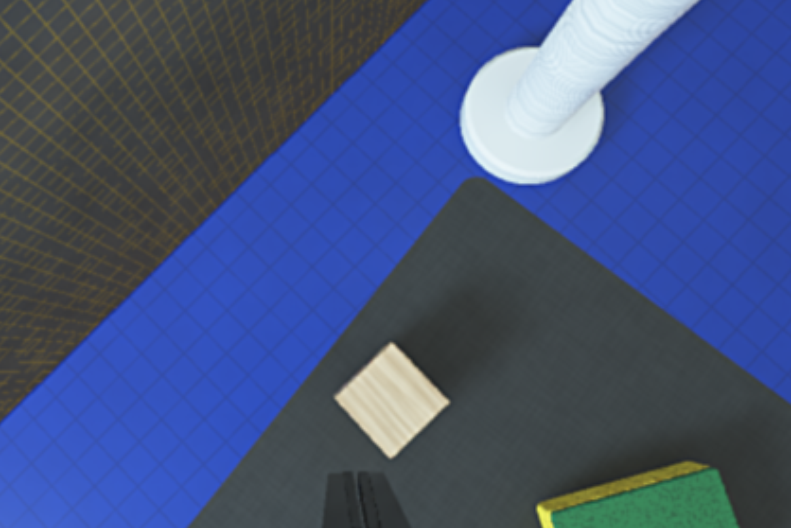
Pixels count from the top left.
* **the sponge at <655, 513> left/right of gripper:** Right.
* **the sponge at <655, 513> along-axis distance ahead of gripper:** 10.0 in.
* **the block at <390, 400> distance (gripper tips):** 10.8 in.
